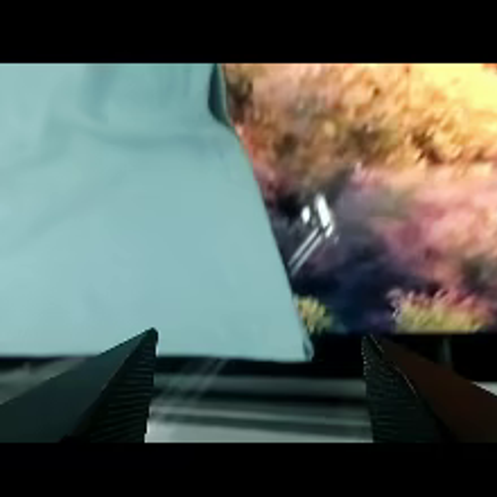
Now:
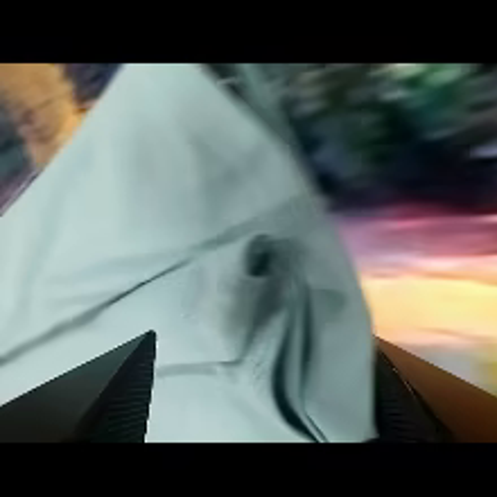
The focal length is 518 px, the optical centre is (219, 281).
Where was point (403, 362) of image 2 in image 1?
on the gripper
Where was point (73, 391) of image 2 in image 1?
on the gripper
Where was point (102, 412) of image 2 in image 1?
on the gripper
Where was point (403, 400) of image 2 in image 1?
on the gripper
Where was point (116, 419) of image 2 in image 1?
on the gripper
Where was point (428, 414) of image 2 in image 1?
on the gripper
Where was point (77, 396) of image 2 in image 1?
on the gripper
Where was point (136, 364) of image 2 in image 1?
on the gripper
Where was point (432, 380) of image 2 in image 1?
on the gripper
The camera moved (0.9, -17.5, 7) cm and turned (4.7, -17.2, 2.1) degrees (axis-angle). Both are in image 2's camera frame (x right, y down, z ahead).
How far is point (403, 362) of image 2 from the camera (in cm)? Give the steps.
Same point in image 1: it moves with the camera, so can't triangulate
Depth ≈ 15.1 cm
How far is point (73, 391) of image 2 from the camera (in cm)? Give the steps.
Same point in image 1: it moves with the camera, so can't triangulate
Depth ≈ 12.5 cm
